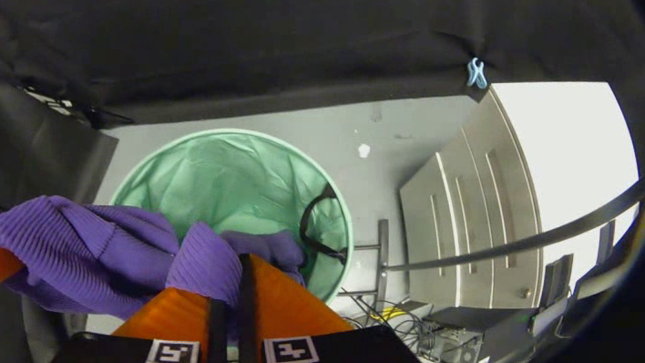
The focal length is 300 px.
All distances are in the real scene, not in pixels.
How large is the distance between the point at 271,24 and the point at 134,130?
865 mm

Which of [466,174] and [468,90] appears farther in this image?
[468,90]

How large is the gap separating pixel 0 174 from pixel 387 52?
4.878ft

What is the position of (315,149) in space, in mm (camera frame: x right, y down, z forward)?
(-23, -129, 1037)

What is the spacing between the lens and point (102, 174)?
997mm

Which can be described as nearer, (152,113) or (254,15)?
(254,15)

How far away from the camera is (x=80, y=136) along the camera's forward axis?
848mm

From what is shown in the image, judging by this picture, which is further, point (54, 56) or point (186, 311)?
point (54, 56)

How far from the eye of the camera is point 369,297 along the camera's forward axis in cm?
79.6

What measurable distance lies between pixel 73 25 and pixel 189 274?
2.562 ft

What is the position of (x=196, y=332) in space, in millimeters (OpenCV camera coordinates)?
(-36, 60, 81)

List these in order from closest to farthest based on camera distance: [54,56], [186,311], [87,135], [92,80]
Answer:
[186,311]
[54,56]
[92,80]
[87,135]

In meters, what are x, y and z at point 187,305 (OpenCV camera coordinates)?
(-0.047, 0.057, 0.096)

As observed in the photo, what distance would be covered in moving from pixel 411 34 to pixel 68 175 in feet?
4.613

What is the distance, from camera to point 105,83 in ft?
2.231

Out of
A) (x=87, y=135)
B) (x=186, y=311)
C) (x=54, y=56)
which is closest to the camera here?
(x=186, y=311)

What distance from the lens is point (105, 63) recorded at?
0.595 metres

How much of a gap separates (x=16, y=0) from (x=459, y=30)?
49.31 inches

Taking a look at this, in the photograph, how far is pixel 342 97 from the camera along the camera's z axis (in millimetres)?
1026

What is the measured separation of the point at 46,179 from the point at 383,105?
138.8 cm

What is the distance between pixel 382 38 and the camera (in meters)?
0.759

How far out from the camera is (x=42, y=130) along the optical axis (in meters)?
0.666

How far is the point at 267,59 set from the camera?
0.770 m
